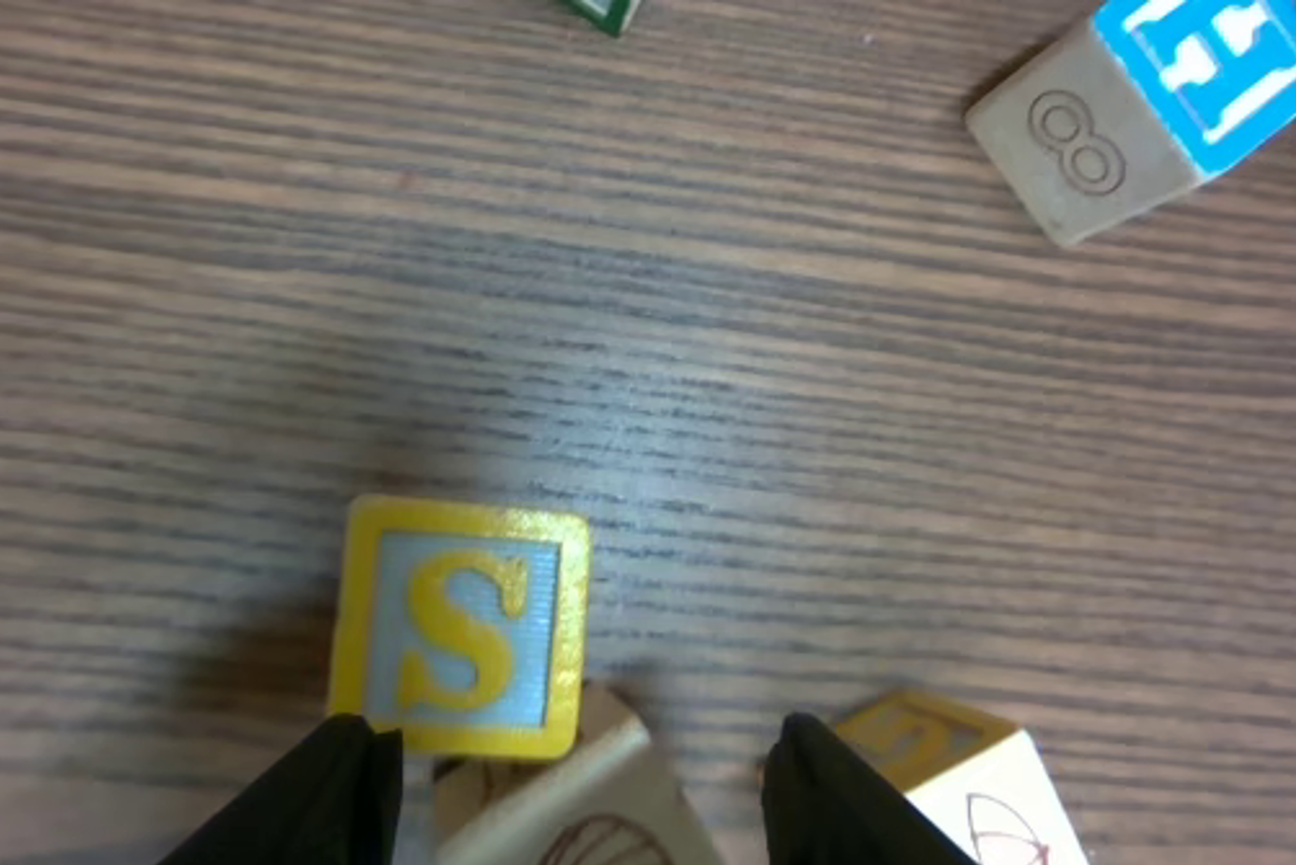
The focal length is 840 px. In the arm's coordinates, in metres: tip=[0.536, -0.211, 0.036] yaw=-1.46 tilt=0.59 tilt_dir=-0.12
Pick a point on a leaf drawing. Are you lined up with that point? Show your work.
Leaf drawing: pixel (579, 850)
Going straight down, the gripper lands at: (539, 755)
Gap right in the image: about 0.005 m
Gap up in the image: about -0.012 m
Image right, in the arm's axes = (cos(yaw), sin(yaw)) = (cos(-1.46), sin(-1.46)) = (0.111, -0.994)
Image up, in the arm's axes = (-sin(yaw), cos(yaw)) = (0.994, 0.111)
Move = gap right * image right + gap up * image up = 0.005 * (0.111, -0.994) + (-0.012) * (0.994, 0.111) = (-0.011, -0.006) m
Target = tip + move = (0.536, -0.211) + (-0.011, -0.006) = (0.525, -0.217) m
Length of the move = sqrt((-0.011)^2 + (-0.006)^2) = 0.013 m
Lined up (within 0.02 m)? 0.013 < 0.02, so yes
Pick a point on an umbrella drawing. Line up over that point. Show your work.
Umbrella drawing: pixel (966, 806)
Going straight down, the gripper lands at: (539, 755)
Gap right in the image: about 0.056 m
Gap up in the image: about -0.008 m
Image right, in the arm's axes = (cos(yaw), sin(yaw)) = (cos(-1.46), sin(-1.46)) = (0.111, -0.994)
Image up, in the arm's axes = (-sin(yaw), cos(yaw)) = (0.994, 0.111)
Move = gap right * image right + gap up * image up = 0.056 * (0.111, -0.994) + (-0.008) * (0.994, 0.111) = (-0.002, -0.057) m
Target = tip + move = (0.536, -0.211) + (-0.002, -0.057) = (0.534, -0.268) m
Length of the move = sqrt((-0.002)^2 + (-0.057)^2) = 0.057 m
Lined up to begin with (within 0.02 m)? 0.057 >= 0.02, so no
